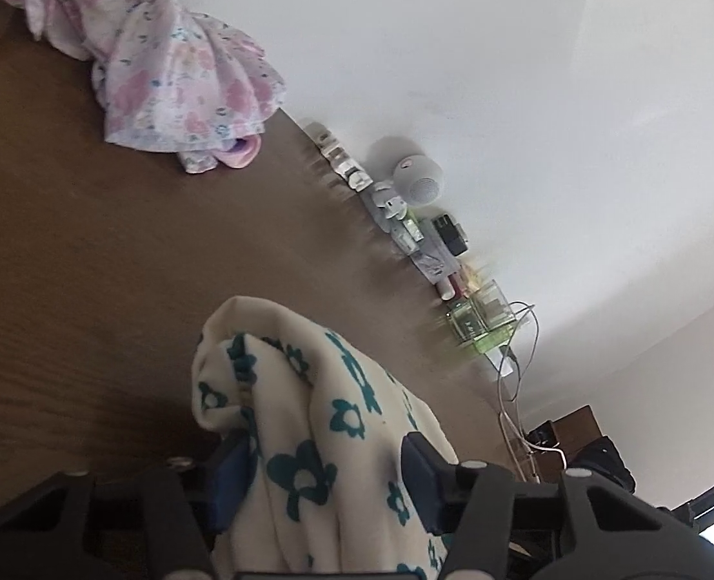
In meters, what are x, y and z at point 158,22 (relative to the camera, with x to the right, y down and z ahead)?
(-0.118, -0.167, 0.244)

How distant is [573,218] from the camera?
97.7cm

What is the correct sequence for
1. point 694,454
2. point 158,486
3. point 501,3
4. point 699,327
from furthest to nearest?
point 699,327 → point 694,454 → point 501,3 → point 158,486

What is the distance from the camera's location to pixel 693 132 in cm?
84.6

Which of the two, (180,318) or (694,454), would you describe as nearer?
(180,318)

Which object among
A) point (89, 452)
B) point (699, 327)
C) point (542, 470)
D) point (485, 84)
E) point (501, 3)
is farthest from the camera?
point (699, 327)

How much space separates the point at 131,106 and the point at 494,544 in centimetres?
26.2

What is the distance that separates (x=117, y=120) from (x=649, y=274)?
1404mm

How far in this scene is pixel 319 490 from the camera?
0.126 metres

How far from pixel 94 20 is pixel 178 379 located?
0.233m

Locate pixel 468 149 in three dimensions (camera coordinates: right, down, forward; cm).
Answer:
(19.3, -24.4, 79.0)

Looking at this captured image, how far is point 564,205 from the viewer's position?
0.941 meters

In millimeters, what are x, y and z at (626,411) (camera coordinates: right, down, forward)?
(1001, 425, 1532)

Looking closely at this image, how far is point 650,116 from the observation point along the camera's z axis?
0.797 m

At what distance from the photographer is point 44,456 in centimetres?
11.9

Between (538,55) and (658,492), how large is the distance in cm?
149.2

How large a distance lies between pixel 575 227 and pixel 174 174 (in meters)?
0.939

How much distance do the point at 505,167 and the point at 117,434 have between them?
2.695 feet

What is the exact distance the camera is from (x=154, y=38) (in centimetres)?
24.3

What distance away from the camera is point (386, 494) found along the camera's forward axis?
0.128 metres

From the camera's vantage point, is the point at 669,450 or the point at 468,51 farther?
the point at 669,450

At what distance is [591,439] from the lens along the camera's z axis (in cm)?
137.7

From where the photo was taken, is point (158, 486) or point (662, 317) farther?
point (662, 317)
